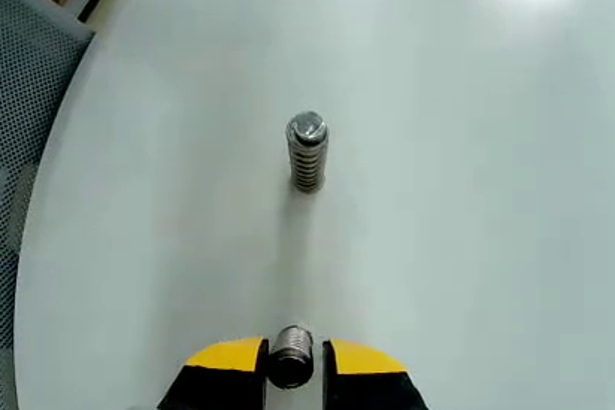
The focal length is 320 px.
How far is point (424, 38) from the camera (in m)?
0.192
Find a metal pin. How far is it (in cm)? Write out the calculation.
Pixel: (308, 133)
Endpoints: (288, 152), (326, 152)
Apparent size = 326 - 288 = 38 px
True size: about 1.4 cm
Distance = focal length * true size / apparent size = 320 * 1.4 / 38 = 11.8 cm
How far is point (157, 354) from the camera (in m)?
0.142
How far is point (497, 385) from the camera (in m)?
0.126
